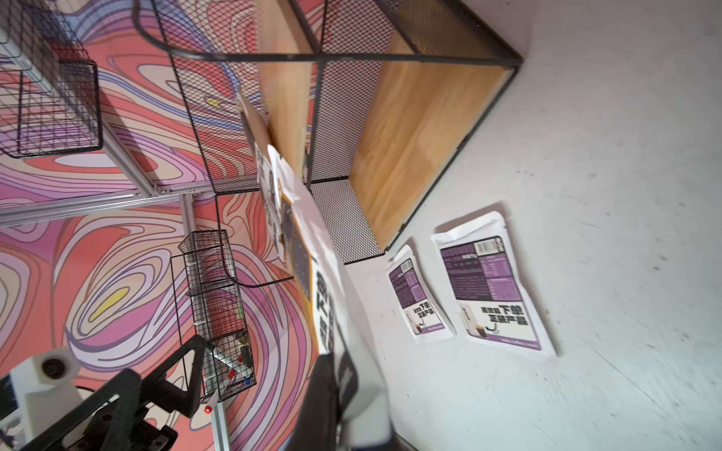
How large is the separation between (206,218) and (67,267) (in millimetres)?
339

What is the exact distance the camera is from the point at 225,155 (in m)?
0.73

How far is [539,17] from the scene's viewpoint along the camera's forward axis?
0.18 metres

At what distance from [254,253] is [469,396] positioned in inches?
26.51

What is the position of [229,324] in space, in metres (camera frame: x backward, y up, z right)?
(-0.699, -0.257, -0.331)

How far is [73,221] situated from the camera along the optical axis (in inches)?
27.31

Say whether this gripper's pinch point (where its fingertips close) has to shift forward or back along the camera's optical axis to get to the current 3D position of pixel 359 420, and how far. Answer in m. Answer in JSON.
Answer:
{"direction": "back", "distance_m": 0.032}

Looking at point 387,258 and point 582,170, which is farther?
point 387,258

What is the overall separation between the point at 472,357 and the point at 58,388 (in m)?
0.41

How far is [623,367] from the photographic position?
0.559 feet

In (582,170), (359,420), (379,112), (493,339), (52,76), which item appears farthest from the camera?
(52,76)

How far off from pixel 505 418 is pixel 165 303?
2.589 ft

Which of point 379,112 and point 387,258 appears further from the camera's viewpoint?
point 387,258

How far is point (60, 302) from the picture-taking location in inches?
24.66

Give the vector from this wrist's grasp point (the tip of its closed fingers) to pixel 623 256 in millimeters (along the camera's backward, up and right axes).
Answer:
(-65, 32, 174)

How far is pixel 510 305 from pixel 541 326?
0.086ft

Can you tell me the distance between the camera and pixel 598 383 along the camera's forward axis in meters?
0.18

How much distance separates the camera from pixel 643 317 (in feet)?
0.52

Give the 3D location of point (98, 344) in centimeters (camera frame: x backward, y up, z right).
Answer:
(-62.2, -27.4, -62.0)

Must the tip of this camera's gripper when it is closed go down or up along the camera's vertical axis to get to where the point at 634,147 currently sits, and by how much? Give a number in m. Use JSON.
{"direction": "up", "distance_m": 0.093}

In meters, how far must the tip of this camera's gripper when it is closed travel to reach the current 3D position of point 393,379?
0.48

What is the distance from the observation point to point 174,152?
66.6 cm

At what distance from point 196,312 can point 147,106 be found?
47.7 cm

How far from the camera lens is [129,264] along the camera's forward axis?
695 millimetres

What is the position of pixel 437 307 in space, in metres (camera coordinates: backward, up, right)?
(-0.333, -0.101, 0.116)

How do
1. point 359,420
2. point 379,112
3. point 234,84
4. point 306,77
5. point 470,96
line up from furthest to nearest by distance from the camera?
point 234,84, point 379,112, point 470,96, point 306,77, point 359,420
